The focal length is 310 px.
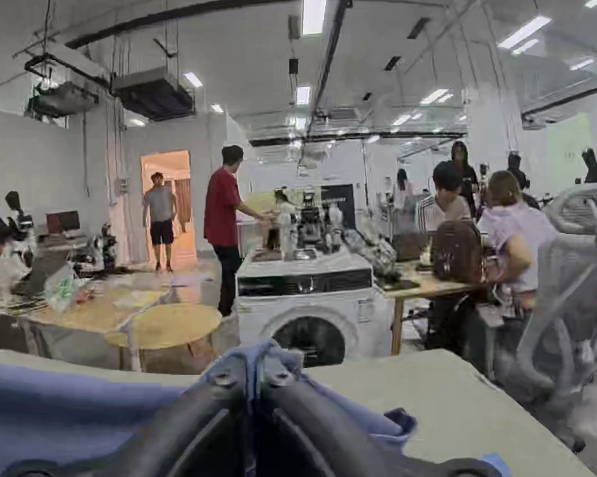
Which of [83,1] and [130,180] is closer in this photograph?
[83,1]

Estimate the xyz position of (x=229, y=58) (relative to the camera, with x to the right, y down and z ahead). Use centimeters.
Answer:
(-160.8, -453.8, 670.6)

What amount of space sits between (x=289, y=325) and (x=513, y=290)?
1.030 metres

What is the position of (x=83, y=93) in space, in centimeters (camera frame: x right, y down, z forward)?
(-383.6, -268.0, 419.7)

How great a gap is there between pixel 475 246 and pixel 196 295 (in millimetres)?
3197

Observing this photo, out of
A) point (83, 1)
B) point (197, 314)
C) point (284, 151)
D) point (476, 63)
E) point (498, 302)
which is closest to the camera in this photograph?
point (498, 302)

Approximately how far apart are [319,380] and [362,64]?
869.7cm

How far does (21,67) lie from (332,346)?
7554 millimetres

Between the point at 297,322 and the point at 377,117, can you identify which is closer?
the point at 297,322

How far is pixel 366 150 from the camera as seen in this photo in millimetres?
7516

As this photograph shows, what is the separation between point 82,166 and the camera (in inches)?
200.25

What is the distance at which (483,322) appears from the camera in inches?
45.66

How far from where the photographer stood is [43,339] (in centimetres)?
140.1

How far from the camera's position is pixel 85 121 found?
4.905 metres

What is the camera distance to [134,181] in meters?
5.774

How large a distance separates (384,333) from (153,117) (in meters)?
6.059

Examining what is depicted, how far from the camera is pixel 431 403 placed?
29.45 inches

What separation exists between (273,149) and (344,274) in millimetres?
7180

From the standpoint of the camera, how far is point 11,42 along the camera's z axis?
11.378 feet

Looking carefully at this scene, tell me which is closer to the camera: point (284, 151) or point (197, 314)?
point (197, 314)

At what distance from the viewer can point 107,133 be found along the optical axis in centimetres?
502.9

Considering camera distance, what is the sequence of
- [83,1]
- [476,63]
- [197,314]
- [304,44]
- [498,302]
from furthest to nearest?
[304,44]
[476,63]
[83,1]
[197,314]
[498,302]

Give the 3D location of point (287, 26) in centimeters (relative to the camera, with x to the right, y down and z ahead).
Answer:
(-6.4, -473.4, 581.3)
